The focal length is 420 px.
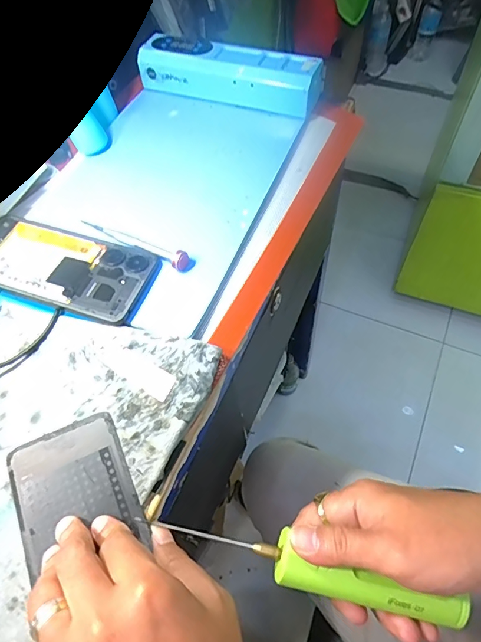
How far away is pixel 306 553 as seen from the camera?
25.5cm

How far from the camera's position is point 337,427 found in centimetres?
112.2

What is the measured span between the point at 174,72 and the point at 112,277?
0.923 feet

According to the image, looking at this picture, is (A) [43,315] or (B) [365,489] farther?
(A) [43,315]

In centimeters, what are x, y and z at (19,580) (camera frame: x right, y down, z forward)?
(-13.9, 16.3, 26.1)

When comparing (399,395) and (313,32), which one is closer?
(399,395)

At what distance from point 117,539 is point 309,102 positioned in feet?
1.47

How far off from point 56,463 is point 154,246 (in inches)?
7.67

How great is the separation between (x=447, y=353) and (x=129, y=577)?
3.955 feet

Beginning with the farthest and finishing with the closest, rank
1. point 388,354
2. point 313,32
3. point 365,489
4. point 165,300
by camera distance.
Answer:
point 313,32 → point 388,354 → point 165,300 → point 365,489

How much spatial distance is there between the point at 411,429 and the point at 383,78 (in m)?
1.68

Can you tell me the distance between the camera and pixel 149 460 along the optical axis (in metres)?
0.29

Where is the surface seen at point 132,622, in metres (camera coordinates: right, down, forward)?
(-0.050, 0.139, 0.192)

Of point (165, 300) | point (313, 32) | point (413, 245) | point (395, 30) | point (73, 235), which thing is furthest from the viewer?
point (395, 30)

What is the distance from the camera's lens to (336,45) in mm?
1511

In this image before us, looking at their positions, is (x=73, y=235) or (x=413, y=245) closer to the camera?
(x=73, y=235)

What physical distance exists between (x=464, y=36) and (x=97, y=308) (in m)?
2.33

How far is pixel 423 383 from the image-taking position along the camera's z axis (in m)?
1.18

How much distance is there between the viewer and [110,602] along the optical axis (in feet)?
0.66

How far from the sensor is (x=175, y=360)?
0.32m

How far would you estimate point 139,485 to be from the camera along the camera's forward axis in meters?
0.29

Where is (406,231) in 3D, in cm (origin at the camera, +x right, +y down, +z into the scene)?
(57.3, -30.9, 144.0)

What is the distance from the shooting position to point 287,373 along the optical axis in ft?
3.44
